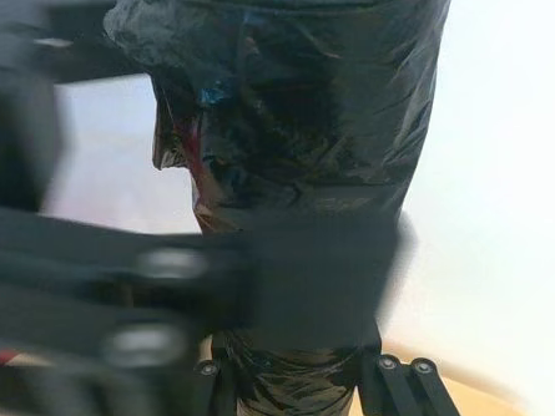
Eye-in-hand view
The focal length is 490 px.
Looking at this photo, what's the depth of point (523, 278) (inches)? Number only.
11
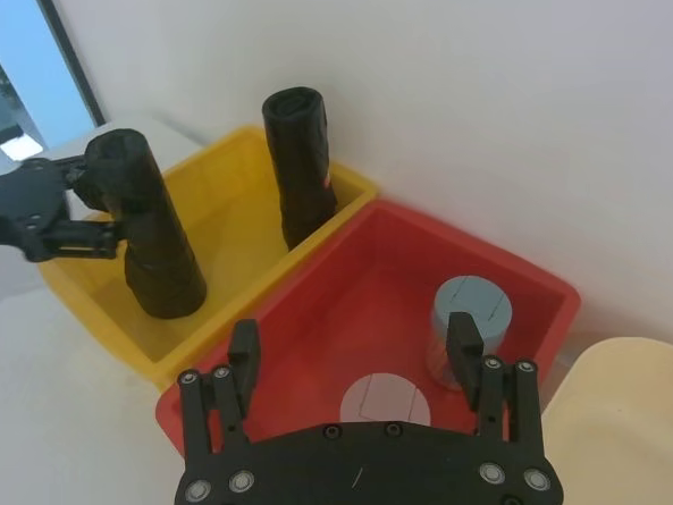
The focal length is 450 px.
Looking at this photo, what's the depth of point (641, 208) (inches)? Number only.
10
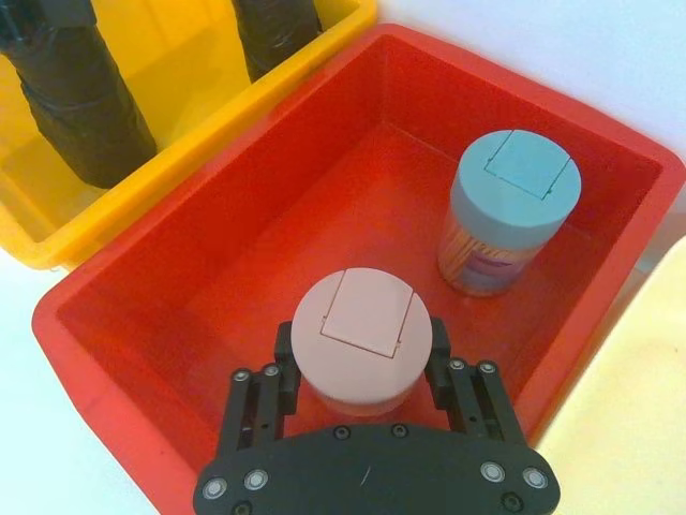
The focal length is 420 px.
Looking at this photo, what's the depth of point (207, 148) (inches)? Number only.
8
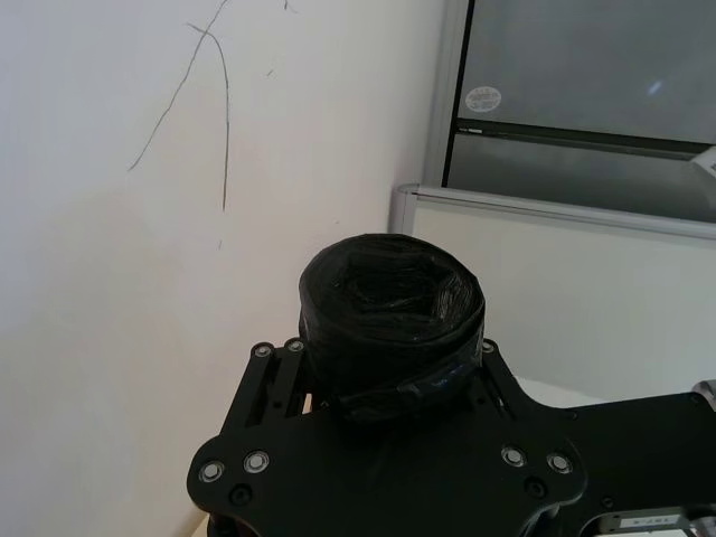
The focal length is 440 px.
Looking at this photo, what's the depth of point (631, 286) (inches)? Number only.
32
